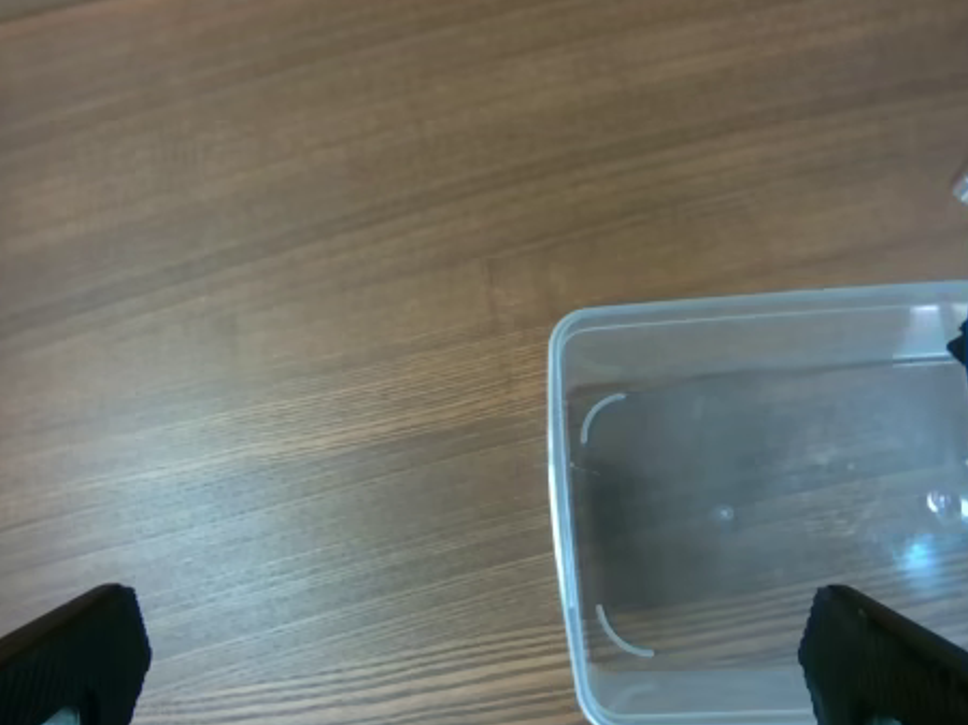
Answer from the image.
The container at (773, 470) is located 35 cm from the end effector's fingertips.
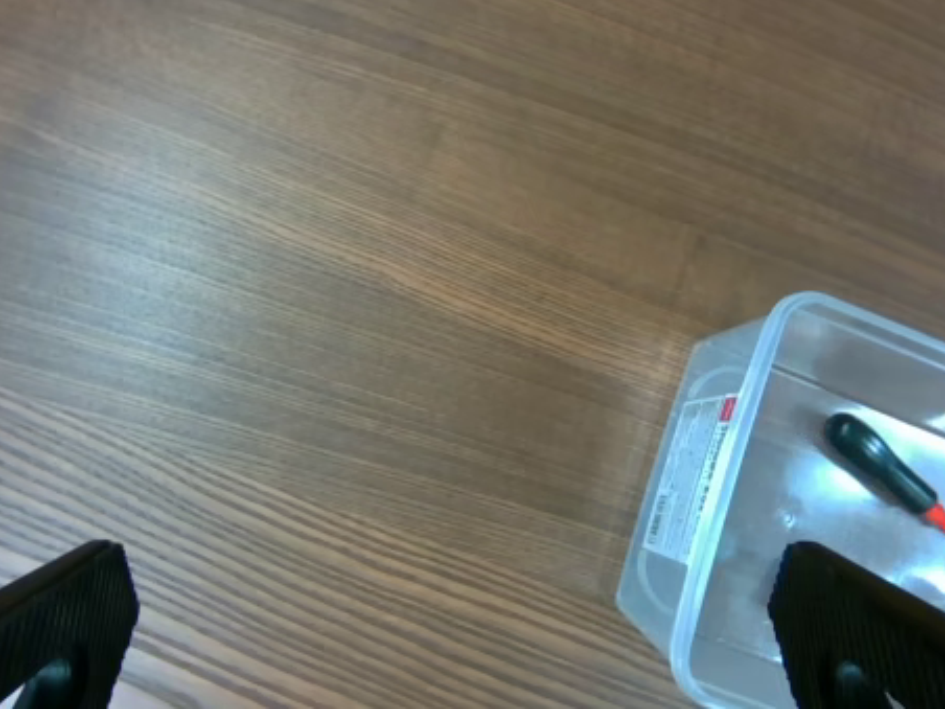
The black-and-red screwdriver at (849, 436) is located 36 cm from the end effector's fingertips.
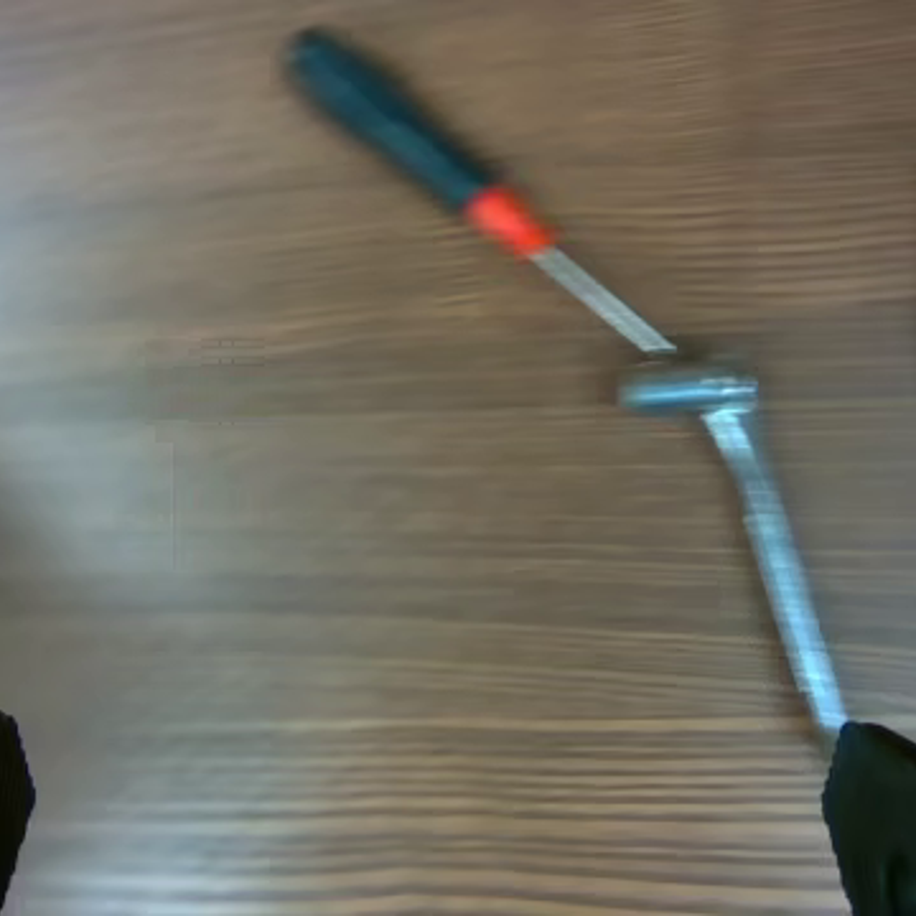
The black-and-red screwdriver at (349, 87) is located 21 cm from the end effector's fingertips.
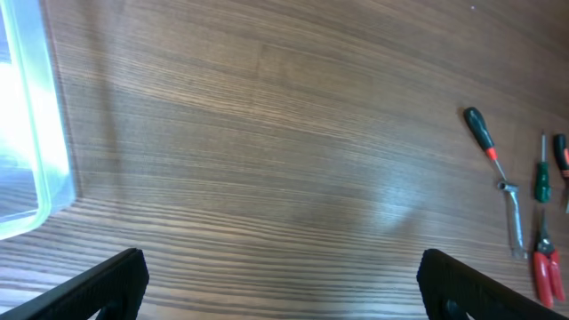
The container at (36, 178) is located 32 cm from the end effector's fingertips.
